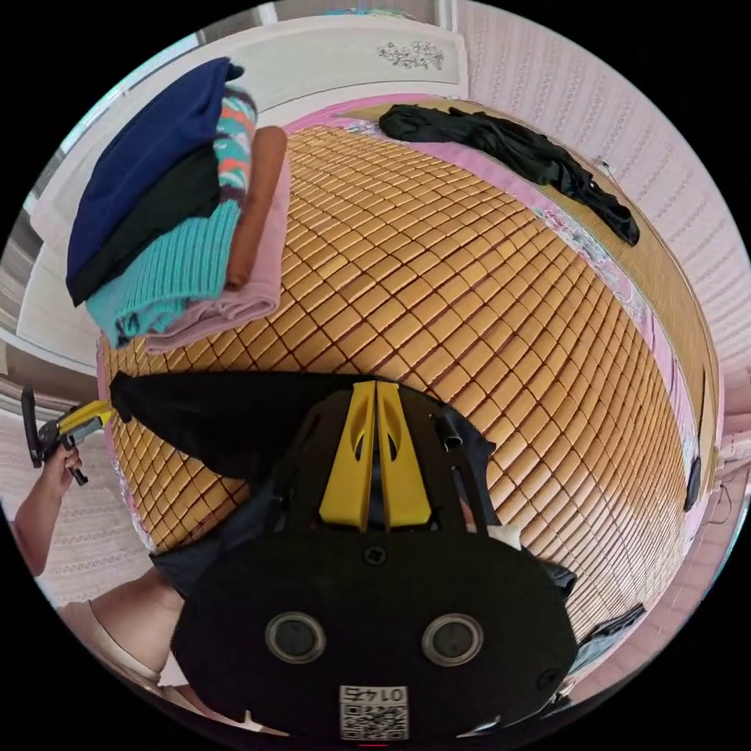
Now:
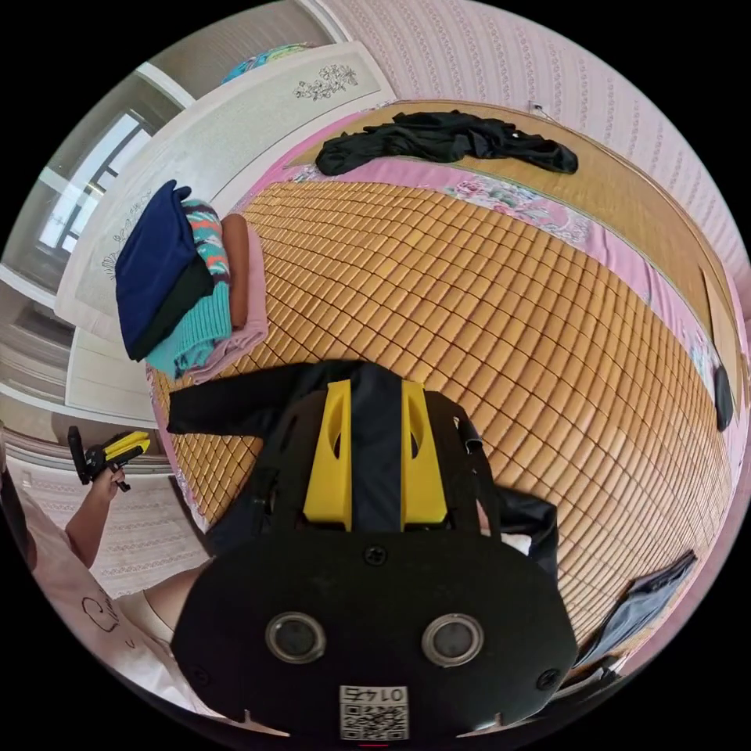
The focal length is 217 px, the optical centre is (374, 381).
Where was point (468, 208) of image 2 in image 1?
[558, 242]
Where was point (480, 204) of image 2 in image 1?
[567, 243]
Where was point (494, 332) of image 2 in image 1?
[575, 398]
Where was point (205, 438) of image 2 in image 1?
[152, 438]
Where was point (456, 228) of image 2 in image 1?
[546, 258]
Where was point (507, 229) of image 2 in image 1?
[590, 283]
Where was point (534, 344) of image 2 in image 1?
[599, 418]
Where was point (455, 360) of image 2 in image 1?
[539, 421]
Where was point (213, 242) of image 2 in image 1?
[241, 142]
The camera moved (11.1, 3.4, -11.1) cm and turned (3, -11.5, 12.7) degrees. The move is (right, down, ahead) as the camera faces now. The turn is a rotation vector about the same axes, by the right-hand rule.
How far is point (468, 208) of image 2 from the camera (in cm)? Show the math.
Match in image 1: (558, 242)
Lens distortion: too large to triangulate
Depth ≈ 29.5 cm
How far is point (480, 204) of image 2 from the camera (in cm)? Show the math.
Match in image 1: (567, 243)
Lens distortion: too large to triangulate
Depth ≈ 29.2 cm
